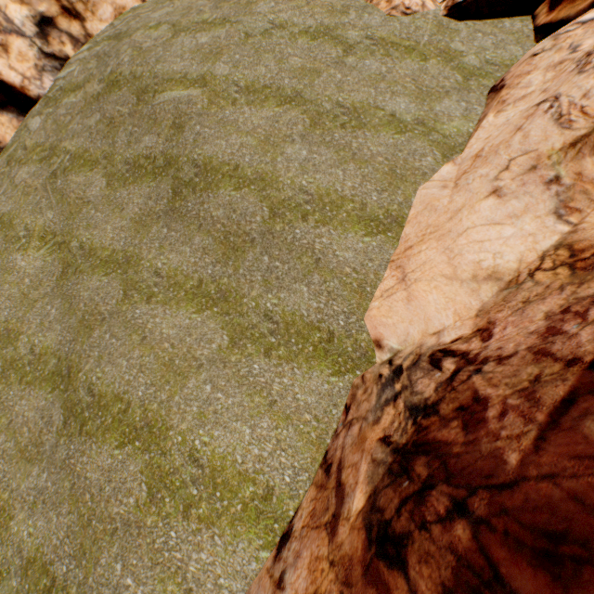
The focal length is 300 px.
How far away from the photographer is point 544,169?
504 cm

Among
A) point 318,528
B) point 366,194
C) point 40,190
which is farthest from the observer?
point 40,190

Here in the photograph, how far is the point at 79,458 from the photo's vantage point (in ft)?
20.0

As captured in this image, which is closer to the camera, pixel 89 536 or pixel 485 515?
pixel 485 515

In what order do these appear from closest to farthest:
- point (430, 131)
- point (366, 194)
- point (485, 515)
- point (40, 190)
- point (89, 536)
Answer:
1. point (485, 515)
2. point (89, 536)
3. point (366, 194)
4. point (430, 131)
5. point (40, 190)

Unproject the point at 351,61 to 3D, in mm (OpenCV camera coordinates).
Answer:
(1620, -7018, 8859)

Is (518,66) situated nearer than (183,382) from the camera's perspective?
No

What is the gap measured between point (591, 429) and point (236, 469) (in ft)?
16.0

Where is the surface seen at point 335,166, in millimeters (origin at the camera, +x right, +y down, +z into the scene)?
(960, -3250, 7402)

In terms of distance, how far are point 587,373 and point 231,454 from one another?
5052mm

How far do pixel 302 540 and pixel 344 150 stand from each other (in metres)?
8.02

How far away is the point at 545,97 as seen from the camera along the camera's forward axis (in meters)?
5.87

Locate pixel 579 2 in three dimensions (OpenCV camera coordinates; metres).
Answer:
(7.45, -7.77, 7.83)

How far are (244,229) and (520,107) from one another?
6.72 meters

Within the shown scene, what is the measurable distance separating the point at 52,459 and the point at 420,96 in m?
12.7

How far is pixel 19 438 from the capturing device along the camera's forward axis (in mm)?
7090

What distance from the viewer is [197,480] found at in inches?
204

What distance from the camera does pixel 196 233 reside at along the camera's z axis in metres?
7.66

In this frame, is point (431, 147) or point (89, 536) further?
point (431, 147)

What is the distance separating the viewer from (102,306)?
763cm

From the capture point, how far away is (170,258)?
7.72 m

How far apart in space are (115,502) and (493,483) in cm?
608

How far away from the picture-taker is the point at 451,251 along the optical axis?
224 inches
